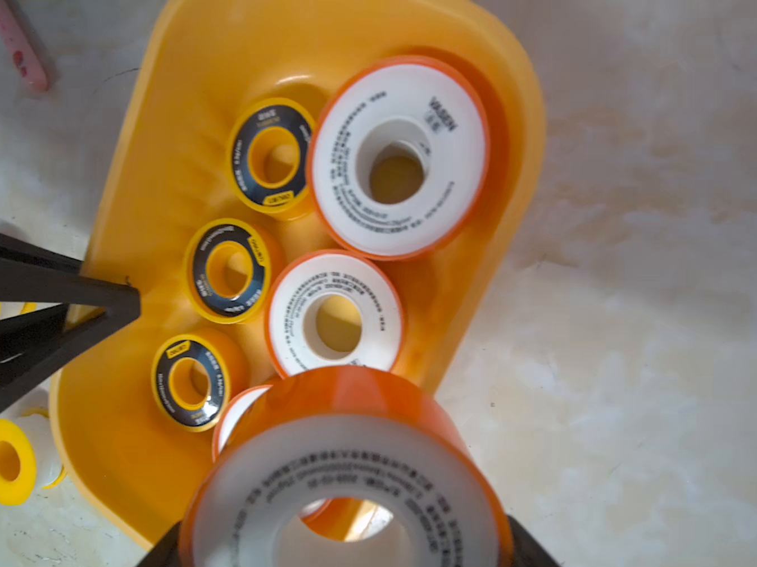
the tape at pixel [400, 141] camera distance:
16.4 centimeters
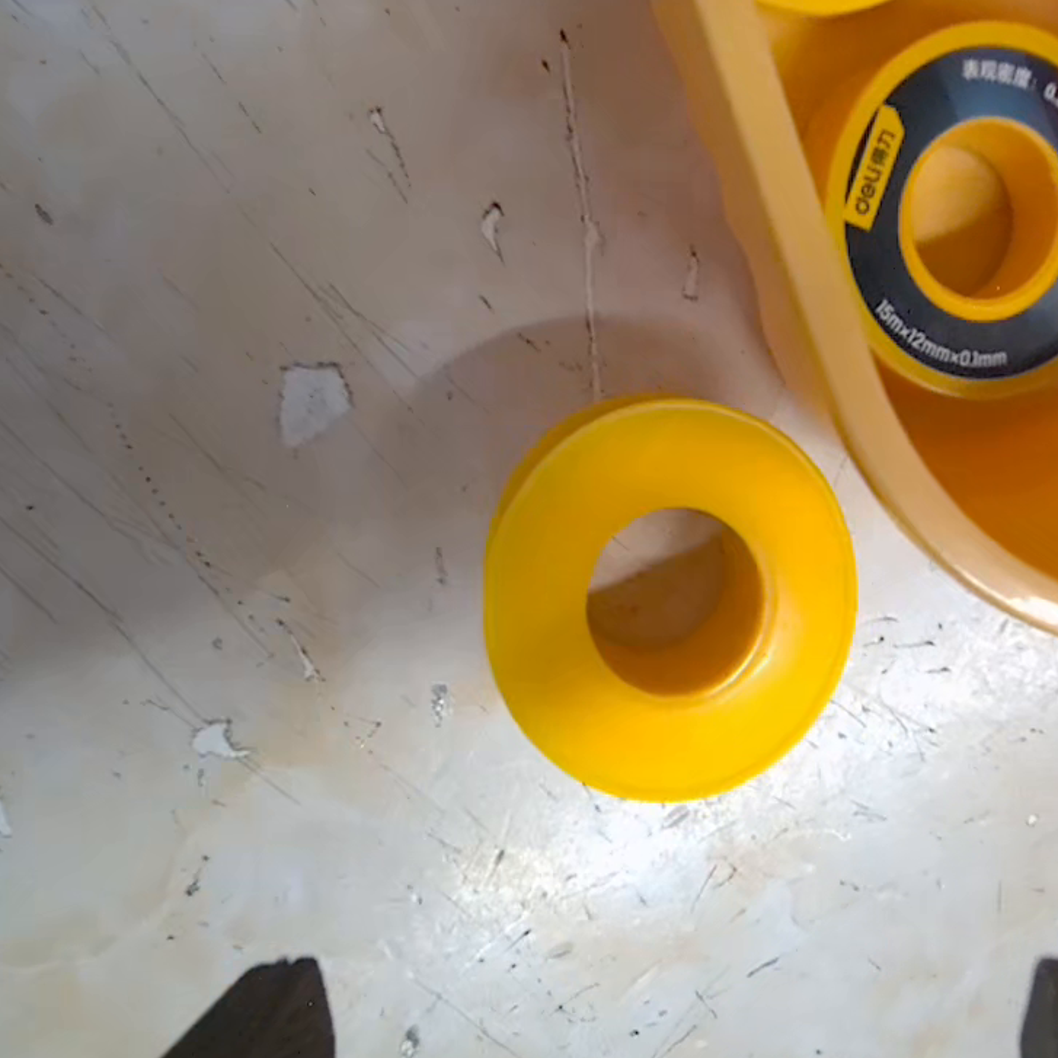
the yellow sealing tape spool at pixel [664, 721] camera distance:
14.6 centimeters
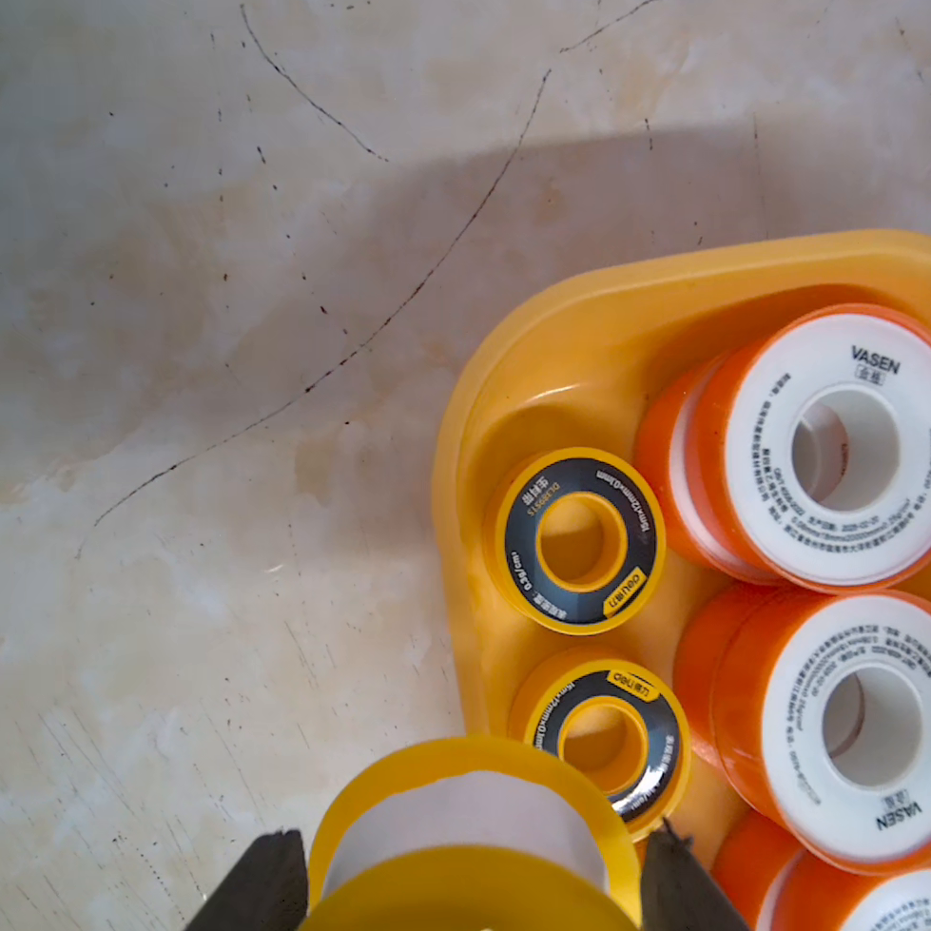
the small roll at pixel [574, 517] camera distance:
20.4 centimeters
